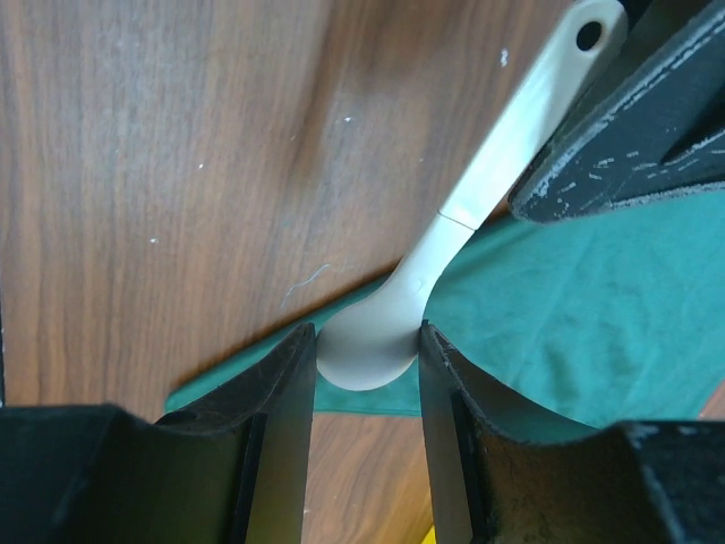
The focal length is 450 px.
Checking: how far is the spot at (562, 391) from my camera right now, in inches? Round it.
15 in.
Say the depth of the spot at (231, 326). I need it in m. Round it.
0.27 m.
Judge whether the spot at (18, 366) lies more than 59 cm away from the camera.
No.
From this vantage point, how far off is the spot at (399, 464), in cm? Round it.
37 cm.
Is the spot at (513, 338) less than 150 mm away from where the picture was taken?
No.
